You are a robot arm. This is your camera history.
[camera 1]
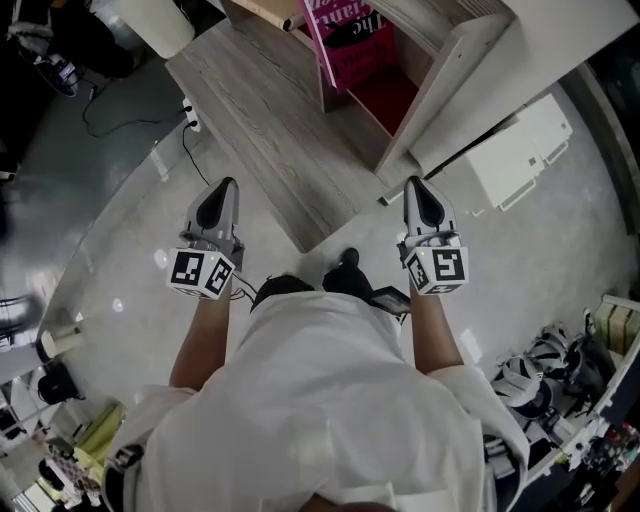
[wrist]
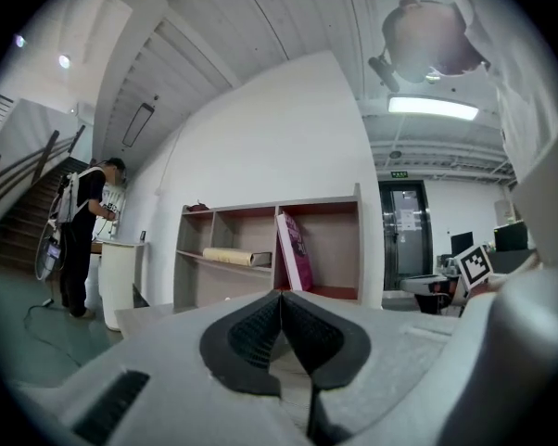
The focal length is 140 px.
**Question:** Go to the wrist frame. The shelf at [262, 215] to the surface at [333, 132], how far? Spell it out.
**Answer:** Twenty inches.

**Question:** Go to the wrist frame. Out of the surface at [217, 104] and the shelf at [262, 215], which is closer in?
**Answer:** The shelf at [262, 215].

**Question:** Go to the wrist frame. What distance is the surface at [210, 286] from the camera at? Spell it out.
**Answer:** Twenty-seven inches.

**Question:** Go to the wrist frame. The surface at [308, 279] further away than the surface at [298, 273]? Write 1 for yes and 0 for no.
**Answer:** 1

